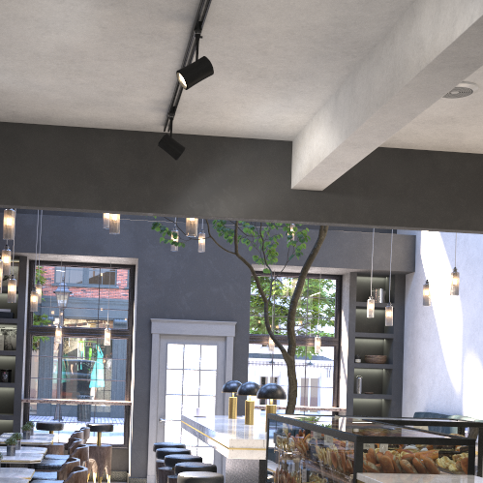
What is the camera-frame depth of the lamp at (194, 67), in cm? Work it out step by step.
Opposite edges: (195, 36), (212, 75)
Real size across the line of sight ≈ 17.7 cm
Size in the image = sqrt((212 - 195)^2 + (75 - 36)^2) = 43 px
Focal length ≈ 860 px
Depth = focal length * real size / size in the image = 860 * 17.7 / 43 = 354.0 cm
